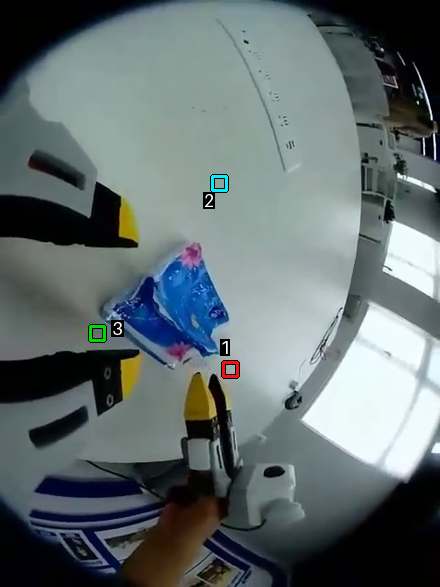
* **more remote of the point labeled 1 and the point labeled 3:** The point labeled 1
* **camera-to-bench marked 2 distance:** 174 mm
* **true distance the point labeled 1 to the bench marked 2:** 313 mm
